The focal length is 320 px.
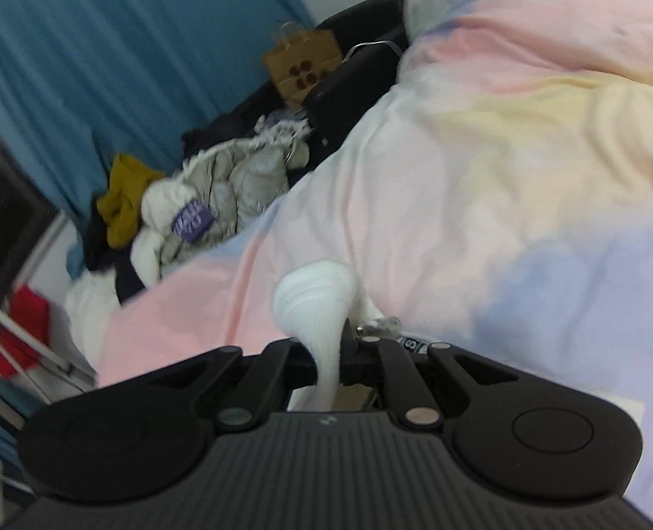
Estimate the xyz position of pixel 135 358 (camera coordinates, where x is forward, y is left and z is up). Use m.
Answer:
(0.256, 0.180, -0.090)

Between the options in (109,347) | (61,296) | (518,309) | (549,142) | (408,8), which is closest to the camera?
(518,309)

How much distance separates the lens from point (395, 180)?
292 millimetres

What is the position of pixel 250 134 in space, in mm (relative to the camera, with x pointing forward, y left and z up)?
(973, 253, 430)

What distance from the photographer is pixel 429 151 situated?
29.8cm

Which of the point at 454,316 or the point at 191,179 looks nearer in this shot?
the point at 454,316

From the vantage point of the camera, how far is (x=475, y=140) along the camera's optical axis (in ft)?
0.913

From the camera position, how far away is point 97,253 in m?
0.819

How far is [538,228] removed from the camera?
0.202 meters

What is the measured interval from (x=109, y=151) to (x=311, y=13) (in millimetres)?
1106

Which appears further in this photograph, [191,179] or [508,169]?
[191,179]

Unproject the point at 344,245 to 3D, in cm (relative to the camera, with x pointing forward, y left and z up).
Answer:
(26.0, -1.5, 1.6)

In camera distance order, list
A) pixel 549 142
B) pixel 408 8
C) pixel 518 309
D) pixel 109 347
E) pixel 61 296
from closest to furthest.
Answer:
pixel 518 309 → pixel 549 142 → pixel 109 347 → pixel 408 8 → pixel 61 296

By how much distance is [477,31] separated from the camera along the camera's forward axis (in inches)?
14.69

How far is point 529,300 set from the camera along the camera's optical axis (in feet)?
0.593

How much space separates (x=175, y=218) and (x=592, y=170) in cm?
76.2

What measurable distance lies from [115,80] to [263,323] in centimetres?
119.2

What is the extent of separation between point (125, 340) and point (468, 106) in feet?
1.509

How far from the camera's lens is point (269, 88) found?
1167 mm

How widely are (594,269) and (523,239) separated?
61mm

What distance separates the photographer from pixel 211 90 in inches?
42.37

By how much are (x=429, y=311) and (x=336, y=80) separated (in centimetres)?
63.2

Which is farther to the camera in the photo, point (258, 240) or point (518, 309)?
point (258, 240)
